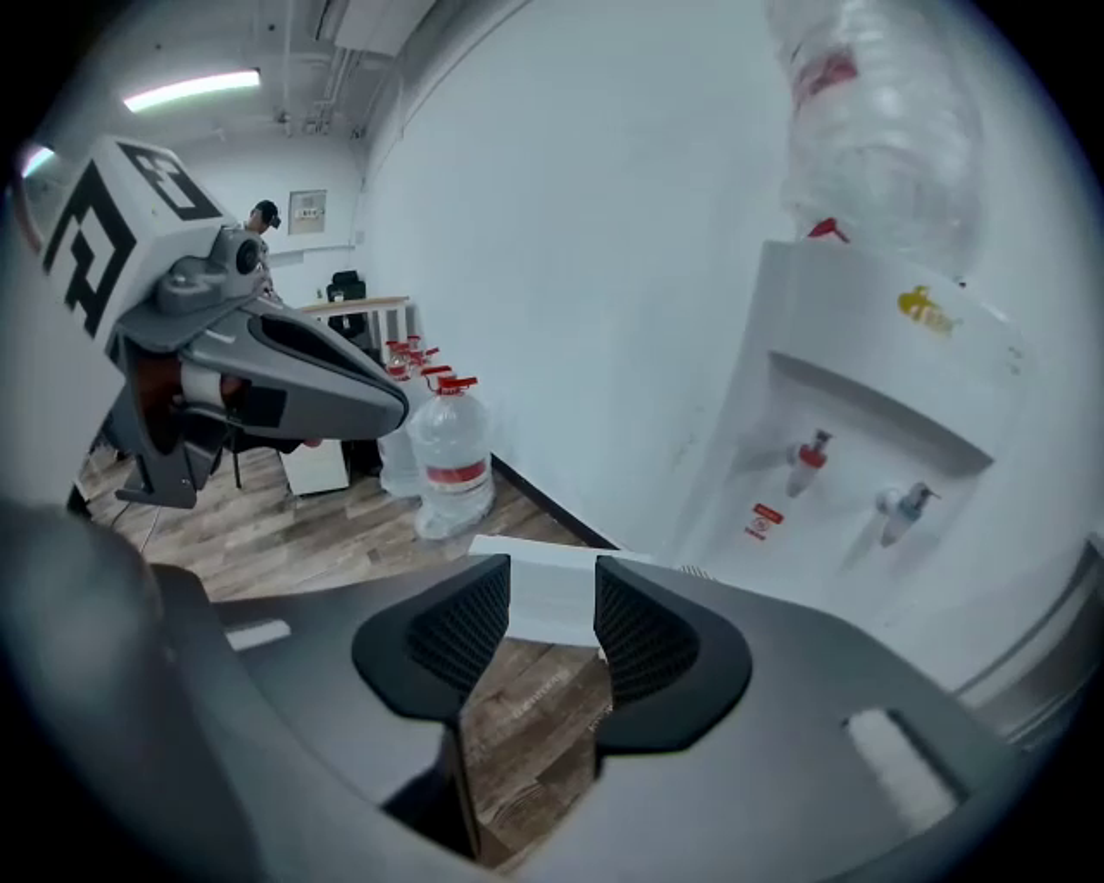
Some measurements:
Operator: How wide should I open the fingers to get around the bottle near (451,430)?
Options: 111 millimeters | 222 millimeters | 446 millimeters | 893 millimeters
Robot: 222 millimeters
